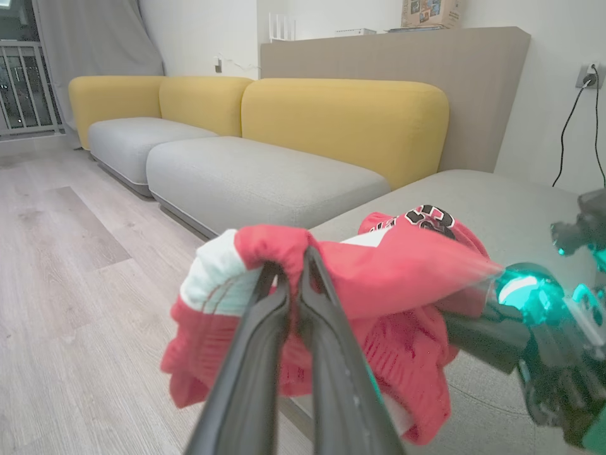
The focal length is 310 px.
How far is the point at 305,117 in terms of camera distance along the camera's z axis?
60.21 inches

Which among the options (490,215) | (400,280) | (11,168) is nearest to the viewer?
(400,280)

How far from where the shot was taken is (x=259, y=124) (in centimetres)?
180.6

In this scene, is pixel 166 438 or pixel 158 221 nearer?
pixel 166 438

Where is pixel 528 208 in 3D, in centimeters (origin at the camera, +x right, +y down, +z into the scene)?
(65.3, -5.6, 88.1)

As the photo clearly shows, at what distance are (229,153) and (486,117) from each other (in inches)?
42.72

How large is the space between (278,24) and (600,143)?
77.37 inches

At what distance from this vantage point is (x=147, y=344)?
33.71 inches

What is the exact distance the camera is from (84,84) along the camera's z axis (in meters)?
2.267

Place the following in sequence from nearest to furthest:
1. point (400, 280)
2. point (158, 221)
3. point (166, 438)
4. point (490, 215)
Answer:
point (400, 280), point (166, 438), point (490, 215), point (158, 221)

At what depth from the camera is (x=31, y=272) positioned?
3.722 feet

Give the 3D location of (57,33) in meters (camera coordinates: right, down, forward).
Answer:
(-2.212, -1.745, 2.591)

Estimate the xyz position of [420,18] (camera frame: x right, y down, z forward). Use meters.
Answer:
(0.565, -1.005, 1.424)

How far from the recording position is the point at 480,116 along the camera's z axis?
1230 millimetres

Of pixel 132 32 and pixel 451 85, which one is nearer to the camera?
pixel 451 85

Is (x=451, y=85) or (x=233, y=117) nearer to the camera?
(x=451, y=85)

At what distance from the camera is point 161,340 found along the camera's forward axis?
873 mm

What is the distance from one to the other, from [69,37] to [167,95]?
121.8 cm

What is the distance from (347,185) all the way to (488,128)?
66.8 cm

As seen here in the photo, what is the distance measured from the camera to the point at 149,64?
9.916 ft

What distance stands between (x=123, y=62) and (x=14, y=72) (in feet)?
3.157

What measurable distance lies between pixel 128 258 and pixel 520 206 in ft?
4.603

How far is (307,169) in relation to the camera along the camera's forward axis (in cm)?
117.2
